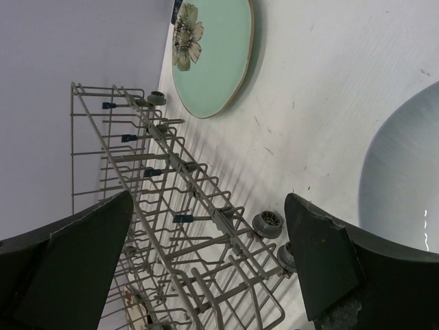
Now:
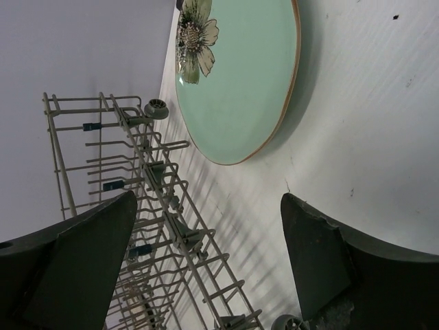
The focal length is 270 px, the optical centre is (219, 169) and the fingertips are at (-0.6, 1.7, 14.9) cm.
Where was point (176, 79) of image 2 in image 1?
[173, 69]
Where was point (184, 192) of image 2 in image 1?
[182, 148]
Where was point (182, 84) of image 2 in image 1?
[177, 72]
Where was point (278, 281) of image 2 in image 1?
[256, 197]
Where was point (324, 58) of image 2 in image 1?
[269, 28]
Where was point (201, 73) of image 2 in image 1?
[191, 61]
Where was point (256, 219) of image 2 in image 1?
[237, 156]
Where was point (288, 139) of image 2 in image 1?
[253, 87]
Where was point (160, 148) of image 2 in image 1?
[162, 120]
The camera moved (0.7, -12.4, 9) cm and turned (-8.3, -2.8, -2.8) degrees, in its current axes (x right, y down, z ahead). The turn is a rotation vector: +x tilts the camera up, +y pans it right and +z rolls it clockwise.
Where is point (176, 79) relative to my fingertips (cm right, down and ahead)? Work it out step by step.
Match in image 1: (173, 69)
Lens distortion: small
Without the rotation = (173, 69) rotated by (8.3, 2.8, 2.8) degrees = (190, 21)
Shift in y = 21 − 79 = -58 px
Pixels from centre = 21 − 169 = -148 px
Depth = (focal length × move down − pixels from centre × move ahead) / shift = (270 × (-12.4) − (-148) × 9) / (-58) = (-3348 − (-1332)) / (-58) = -2016 / (-58) = 34.8 cm
Right of the camera = (x − centre x) × depth / focal length = (176 − 219) × 34.8 / 270 = -5.5 cm
Down from the camera = (y − centre y) × depth / focal length = (79 − 169) × 34.8 / 270 = -11.6 cm
From the fingertips = (right, down, depth) − fingertips = (-5.5, -11.6, 34.8) − (-0.6, 1.7, 14.9) = (-4.9, -13.3, 19.9) cm
Would the fingertips close on that exact spot? no
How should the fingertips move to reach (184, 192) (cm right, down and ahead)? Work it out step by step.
Match in image 1: (182, 148)
Lens distortion: small
Without the rotation = (182, 148) rotated by (8.3, 2.8, 2.8) degrees = (197, 107)
Shift in y = 107 − 192 = -85 px
Pixels from centre = 107 − 169 = -62 px
Depth = (focal length × move down − pixels from centre × move ahead) / shift = (270 × (-12.4) − (-62) × 9) / (-85) = (-3348 − (-558)) / (-85) = -2790 / (-85) = 32.8 cm
Right of the camera = (x − centre x) × depth / focal length = (184 − 219) × 32.8 / 270 = -4.3 cm
Down from the camera = (y − centre y) × depth / focal length = (192 − 169) × 32.8 / 270 = 2.8 cm
From the fingertips = (right, down, depth) − fingertips = (-4.3, 2.8, 32.8) − (-0.6, 1.7, 14.9) = (-3.7, 1.1, 17.9) cm
Would the fingertips close on that exact spot? no
